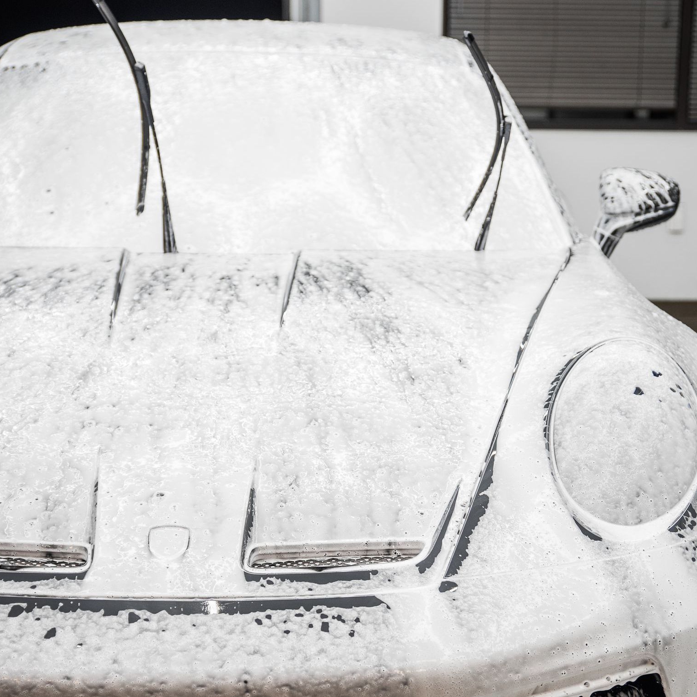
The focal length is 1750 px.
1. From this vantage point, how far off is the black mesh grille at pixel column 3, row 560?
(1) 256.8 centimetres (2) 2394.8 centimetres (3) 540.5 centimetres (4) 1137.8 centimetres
(1)
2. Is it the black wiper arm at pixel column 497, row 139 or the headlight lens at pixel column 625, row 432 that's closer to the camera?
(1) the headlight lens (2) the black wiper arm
(1)
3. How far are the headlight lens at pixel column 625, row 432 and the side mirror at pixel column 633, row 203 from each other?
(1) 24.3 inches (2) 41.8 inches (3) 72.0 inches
(2)
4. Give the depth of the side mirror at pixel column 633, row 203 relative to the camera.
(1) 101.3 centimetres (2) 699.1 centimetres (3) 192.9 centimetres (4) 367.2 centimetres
(4)
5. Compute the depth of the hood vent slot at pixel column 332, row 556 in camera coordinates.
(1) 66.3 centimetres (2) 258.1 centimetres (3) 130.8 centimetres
(2)
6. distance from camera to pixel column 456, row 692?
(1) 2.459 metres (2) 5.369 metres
(1)
